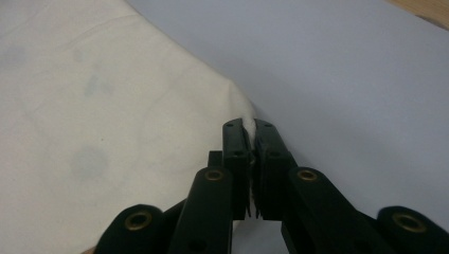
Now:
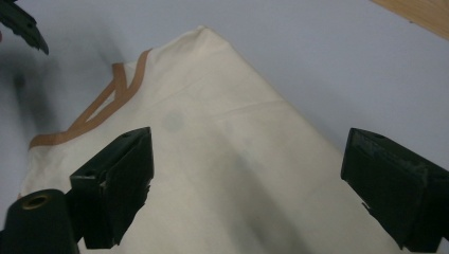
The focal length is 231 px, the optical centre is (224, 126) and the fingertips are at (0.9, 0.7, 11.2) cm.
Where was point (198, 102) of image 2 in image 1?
[46, 34]
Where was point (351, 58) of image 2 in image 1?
out of view
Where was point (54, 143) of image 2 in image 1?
out of view
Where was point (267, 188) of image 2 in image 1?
[114, 108]
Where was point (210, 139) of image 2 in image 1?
[56, 71]
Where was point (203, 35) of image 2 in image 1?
out of view
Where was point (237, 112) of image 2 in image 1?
[85, 36]
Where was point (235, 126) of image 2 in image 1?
[84, 52]
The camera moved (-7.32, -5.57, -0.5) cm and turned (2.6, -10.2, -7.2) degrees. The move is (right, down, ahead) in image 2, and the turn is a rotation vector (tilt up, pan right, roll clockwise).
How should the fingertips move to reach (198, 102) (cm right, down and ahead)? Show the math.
Match in image 1: (46, 34)
Lens distortion: small
Without the rotation = (46, 34) rotated by (-2.6, 10.2, 7.2) degrees = (117, 38)
Shift in x = 117 − 198 = -81 px
Pixels from centre = 117 − 224 = -107 px
Depth = (focal length × move right − pixels from centre × move ahead) / shift = (231 × (-7.32) − (-107) × (-0.5)) / (-81) = (-1690.92 − 53.5) / (-81) = -1744.42 / (-81) = 21.5 cm
Right of the camera = (x − centre x) × depth / focal length = (198 − 224) × 21.5 / 231 = -2.4 cm
Down from the camera = (y − centre y) × depth / focal length = (102 − 126) × 21.5 / 231 = -2.2 cm
From the fingertips = (right, down, depth) − fingertips = (-2.4, -2.2, 21.5) − (0.9, 0.7, 11.2) = (-3.3, -2.9, 10.3) cm
Is that point where the fingertips would close? no
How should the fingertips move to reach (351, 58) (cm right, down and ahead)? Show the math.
Match in image 1: out of view, so can't triangulate
Depth ≈ 21.1 cm
Right of the camera = (x − centre x) × depth / focal length = (351 − 224) × 21.1 / 231 = 11.6 cm
Down from the camera = (y − centre y) × depth / focal length = (58 − 126) × 21.1 / 231 = -6.2 cm
From the fingertips = (right, down, depth) − fingertips = (11.6, -6.2, 21.1) − (0.9, 0.7, 11.2) = (10.7, -6.9, 9.9) cm
Is that point where the fingertips would close? no
